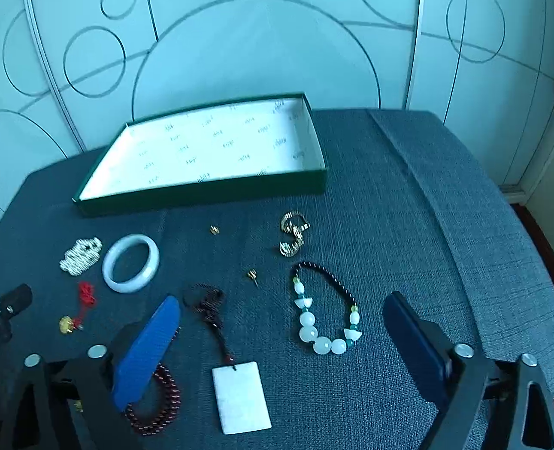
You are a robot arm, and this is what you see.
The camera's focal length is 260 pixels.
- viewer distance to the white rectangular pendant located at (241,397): 16.0 centimetres
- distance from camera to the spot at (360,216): 26.4 centimetres
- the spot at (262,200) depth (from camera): 29.1 centimetres
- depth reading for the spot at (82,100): 38.8 centimetres
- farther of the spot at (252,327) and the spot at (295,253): The spot at (295,253)
